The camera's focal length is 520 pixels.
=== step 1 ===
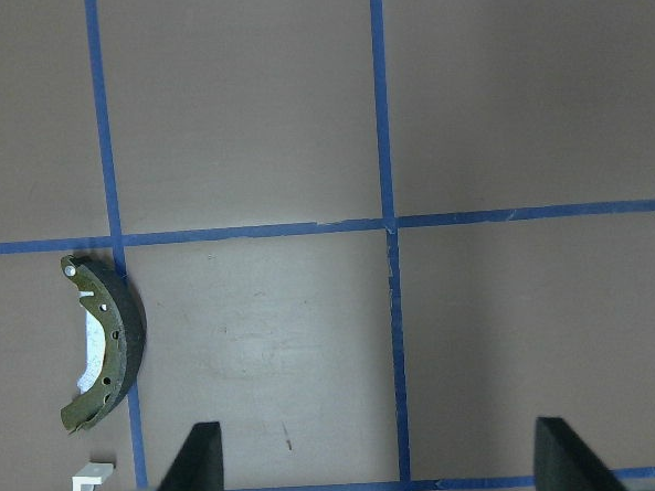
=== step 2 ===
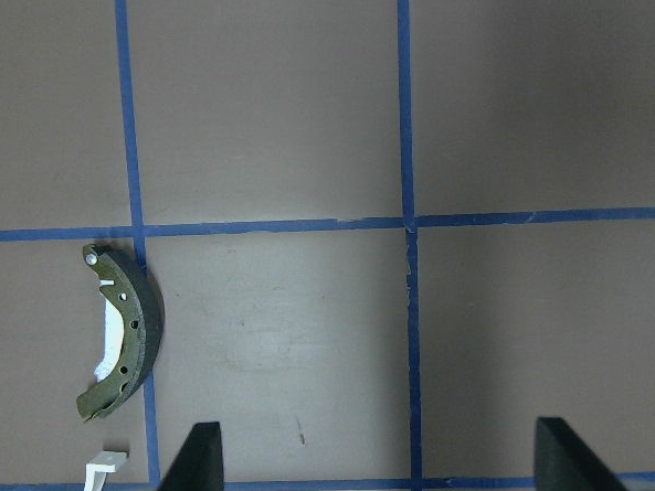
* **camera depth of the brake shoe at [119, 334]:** 45.7 cm
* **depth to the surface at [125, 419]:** 48.6 cm
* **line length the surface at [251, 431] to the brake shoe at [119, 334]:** 14.8 cm
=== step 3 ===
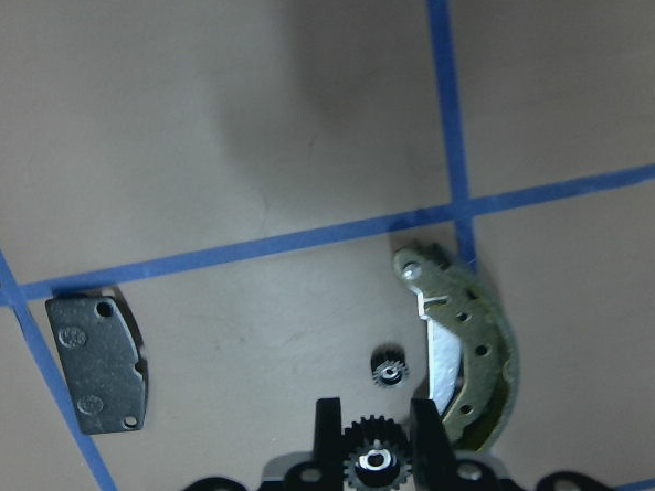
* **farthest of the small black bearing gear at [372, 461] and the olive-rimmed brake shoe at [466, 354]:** the olive-rimmed brake shoe
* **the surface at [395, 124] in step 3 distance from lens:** 25.7 cm
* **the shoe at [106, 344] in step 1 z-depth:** 45.2 cm
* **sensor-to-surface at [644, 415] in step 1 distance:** 45.4 cm
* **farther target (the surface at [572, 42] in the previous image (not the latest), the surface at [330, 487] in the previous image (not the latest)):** the surface at [330, 487] in the previous image (not the latest)
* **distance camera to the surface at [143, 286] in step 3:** 28.8 cm
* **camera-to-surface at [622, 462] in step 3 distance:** 35.1 cm
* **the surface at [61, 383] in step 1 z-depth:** 48.3 cm
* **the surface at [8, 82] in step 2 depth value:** 45.1 cm
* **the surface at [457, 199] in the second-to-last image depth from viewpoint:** 44.3 cm
